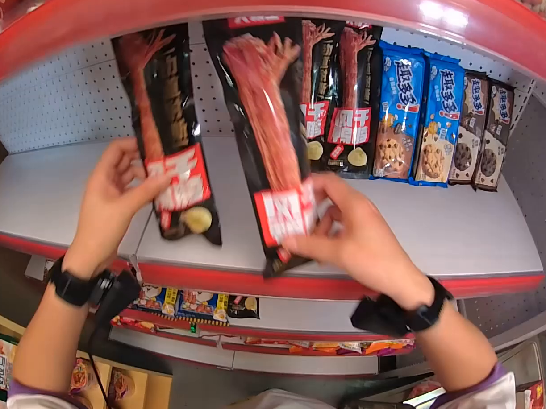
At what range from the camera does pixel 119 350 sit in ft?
4.272

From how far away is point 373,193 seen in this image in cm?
43.3

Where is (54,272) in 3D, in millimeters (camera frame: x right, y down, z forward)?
(-208, 64, 195)

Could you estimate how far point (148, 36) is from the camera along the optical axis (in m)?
0.180

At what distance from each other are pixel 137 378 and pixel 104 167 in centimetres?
118.9

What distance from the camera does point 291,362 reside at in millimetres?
1234

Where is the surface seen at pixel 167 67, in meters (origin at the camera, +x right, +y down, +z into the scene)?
(-0.087, -0.116, 0.196)

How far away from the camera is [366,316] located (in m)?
0.251

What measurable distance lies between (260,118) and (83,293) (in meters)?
0.231

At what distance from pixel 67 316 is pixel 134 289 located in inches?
3.20

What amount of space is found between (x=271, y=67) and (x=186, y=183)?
0.448ft

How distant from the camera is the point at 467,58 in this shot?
0.336 metres

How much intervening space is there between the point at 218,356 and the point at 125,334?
56.3cm

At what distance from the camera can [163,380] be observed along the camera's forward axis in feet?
4.027

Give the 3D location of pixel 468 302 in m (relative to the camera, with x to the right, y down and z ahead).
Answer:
(0.630, 0.305, 0.670)

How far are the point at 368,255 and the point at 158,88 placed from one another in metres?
0.223

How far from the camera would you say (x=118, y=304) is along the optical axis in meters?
0.233

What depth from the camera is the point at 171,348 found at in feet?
3.967
